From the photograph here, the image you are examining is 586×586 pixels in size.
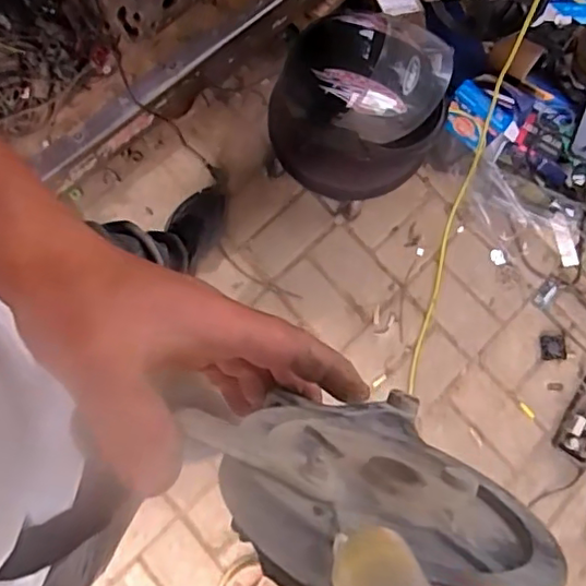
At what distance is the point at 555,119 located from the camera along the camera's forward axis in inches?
48.90

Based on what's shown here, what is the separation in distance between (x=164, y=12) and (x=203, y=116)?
33.4 cm

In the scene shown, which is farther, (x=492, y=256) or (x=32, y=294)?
(x=492, y=256)

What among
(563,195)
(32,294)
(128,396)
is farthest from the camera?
(563,195)

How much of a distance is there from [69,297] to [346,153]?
91.4cm

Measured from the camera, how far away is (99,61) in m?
1.066

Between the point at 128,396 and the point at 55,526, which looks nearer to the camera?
the point at 128,396

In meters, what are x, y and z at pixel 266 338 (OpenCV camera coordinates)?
(-0.010, 0.016, 0.275)

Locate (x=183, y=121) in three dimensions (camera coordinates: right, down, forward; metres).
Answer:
(-0.244, -0.389, 1.380)

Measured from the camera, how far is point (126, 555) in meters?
1.334

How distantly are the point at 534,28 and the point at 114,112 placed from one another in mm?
863

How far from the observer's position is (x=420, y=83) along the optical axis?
96.3cm

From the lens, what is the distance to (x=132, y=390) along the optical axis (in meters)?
0.225

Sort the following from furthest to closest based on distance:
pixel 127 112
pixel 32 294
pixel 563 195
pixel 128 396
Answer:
pixel 563 195
pixel 127 112
pixel 32 294
pixel 128 396

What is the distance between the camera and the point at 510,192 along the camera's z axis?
4.258 feet

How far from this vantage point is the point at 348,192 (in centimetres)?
115.5

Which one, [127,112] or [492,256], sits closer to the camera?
[127,112]

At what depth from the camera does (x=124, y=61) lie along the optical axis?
3.526 ft

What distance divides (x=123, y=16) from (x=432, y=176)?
2.342 feet

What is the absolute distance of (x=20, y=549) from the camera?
0.444 m

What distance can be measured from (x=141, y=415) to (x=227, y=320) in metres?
0.057

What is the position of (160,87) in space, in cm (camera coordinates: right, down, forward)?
(-23.6, -36.8, 108.8)

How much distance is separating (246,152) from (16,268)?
115.3 centimetres
